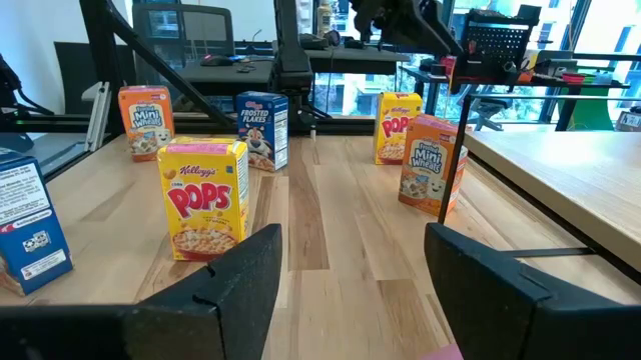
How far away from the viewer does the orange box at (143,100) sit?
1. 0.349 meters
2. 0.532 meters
2
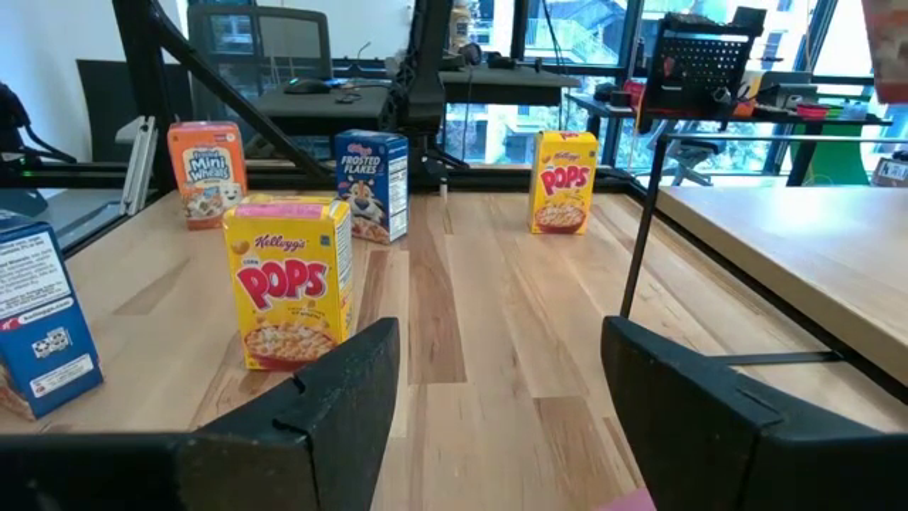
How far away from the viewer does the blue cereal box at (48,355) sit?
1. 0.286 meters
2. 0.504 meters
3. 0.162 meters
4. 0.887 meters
1
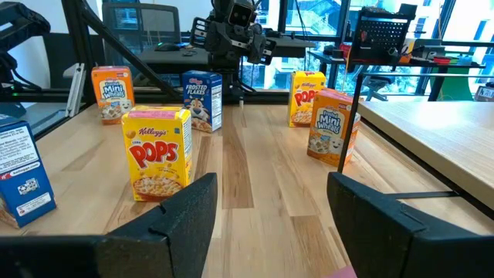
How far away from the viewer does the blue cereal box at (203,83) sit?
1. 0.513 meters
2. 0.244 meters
1
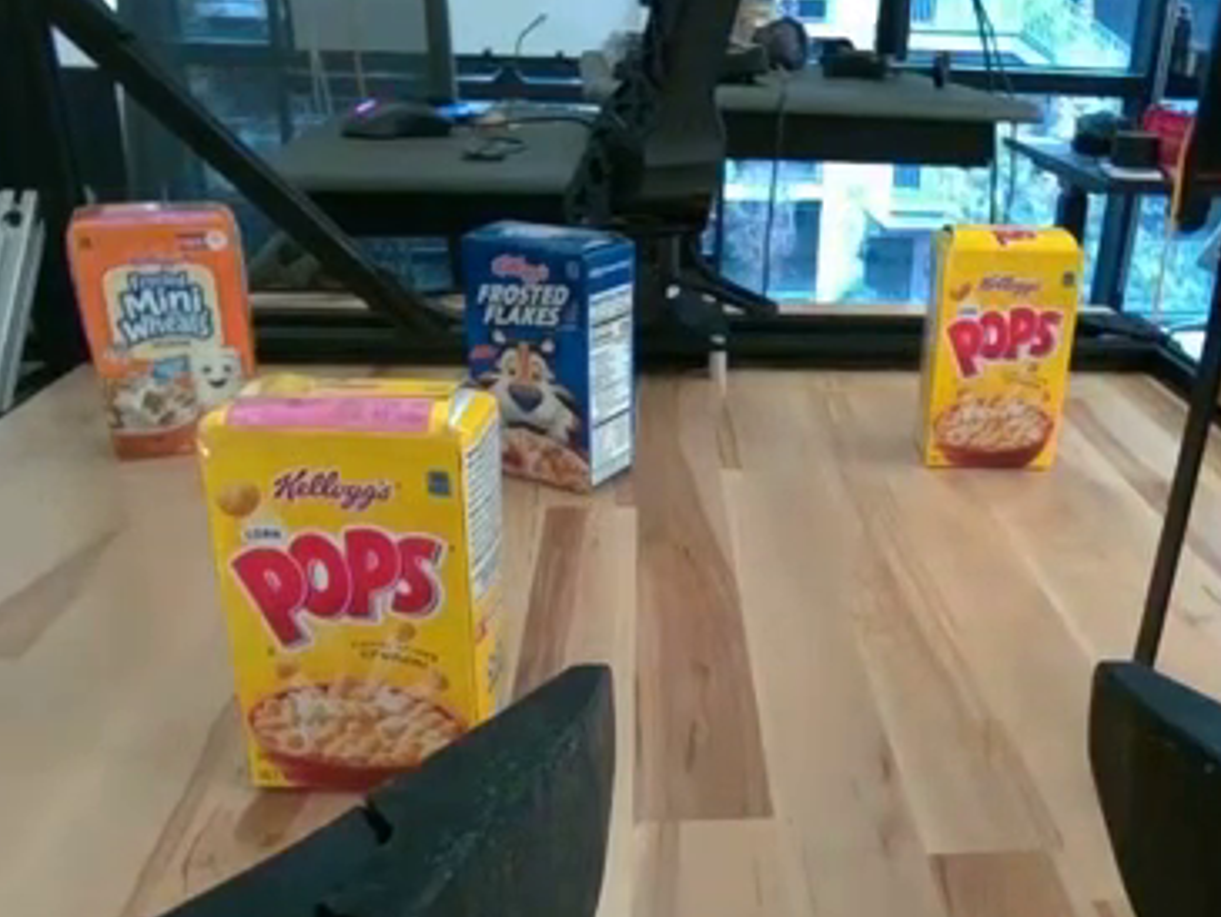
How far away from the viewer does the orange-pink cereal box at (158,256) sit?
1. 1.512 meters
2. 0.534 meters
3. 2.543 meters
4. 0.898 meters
2
